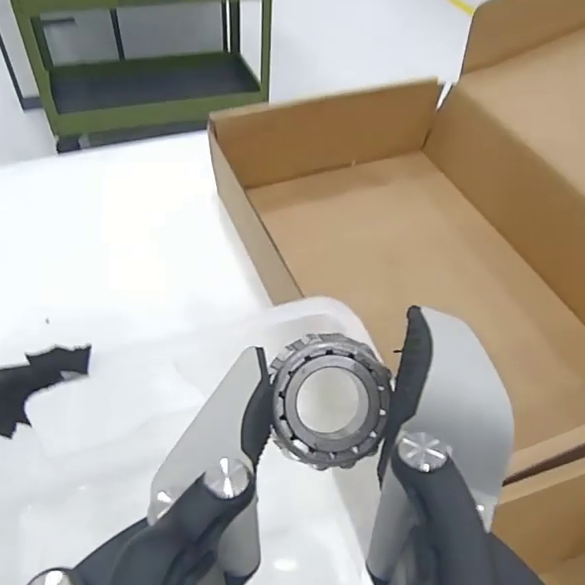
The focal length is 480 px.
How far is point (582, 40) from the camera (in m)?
0.393
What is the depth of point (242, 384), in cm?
11.2
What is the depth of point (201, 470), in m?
0.090
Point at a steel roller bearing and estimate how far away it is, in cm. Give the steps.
Position in the image: (344, 446)
Endpoints: (331, 333), (331, 467)
Apparent size = 467 − 333 = 134 px
Physical size ≈ 3.4 cm
Depth = focal length × physical size / apparent size = 480 × 3.4 / 134 = 12.2 cm
